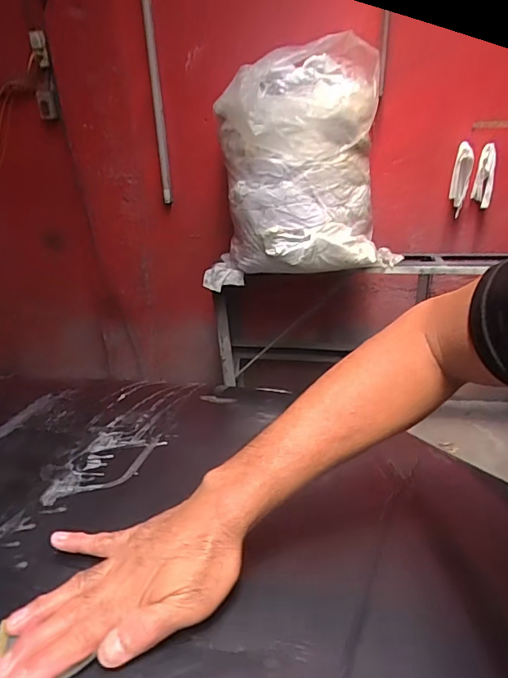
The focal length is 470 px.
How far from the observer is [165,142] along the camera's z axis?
2060mm

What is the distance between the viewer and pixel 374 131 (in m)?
1.45

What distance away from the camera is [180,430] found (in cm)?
67.6

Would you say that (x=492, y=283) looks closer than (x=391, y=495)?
Yes

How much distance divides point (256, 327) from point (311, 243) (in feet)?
1.73

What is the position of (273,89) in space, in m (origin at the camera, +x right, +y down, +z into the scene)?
(0.055, -0.711, 1.352)

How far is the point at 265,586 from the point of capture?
39.3 cm

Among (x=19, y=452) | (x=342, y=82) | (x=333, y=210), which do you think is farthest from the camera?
(x=333, y=210)

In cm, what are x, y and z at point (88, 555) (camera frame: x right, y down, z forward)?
(-14.7, 19.3, 42.1)

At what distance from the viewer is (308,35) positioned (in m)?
1.25

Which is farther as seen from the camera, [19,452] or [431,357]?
[19,452]

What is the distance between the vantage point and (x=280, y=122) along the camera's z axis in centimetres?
136.2

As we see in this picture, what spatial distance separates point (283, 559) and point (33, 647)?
0.20 metres

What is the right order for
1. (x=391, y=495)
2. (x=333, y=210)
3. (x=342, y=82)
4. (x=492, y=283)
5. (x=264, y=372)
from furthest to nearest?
1. (x=264, y=372)
2. (x=333, y=210)
3. (x=342, y=82)
4. (x=391, y=495)
5. (x=492, y=283)

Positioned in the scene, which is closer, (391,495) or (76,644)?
(76,644)

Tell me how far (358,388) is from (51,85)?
209.5cm

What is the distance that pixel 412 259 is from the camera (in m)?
1.76

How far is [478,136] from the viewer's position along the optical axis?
1688mm

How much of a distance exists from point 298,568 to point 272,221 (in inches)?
48.82

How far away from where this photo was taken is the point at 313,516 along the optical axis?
475 mm

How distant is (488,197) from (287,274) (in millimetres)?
812

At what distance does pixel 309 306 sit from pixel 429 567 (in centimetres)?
140.1

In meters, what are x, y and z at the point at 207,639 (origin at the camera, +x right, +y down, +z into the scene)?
(-0.034, 0.223, 0.353)
